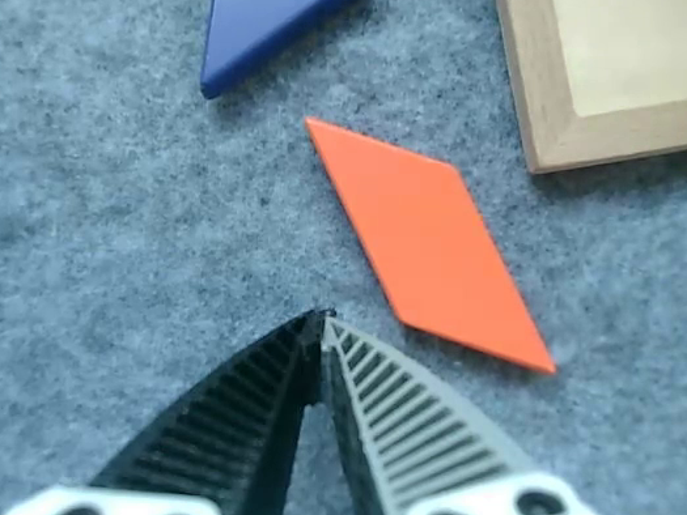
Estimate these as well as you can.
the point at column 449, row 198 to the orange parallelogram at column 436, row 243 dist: 10 mm
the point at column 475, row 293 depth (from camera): 121 mm
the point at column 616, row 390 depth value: 129 mm
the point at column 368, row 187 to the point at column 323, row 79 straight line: 29 mm
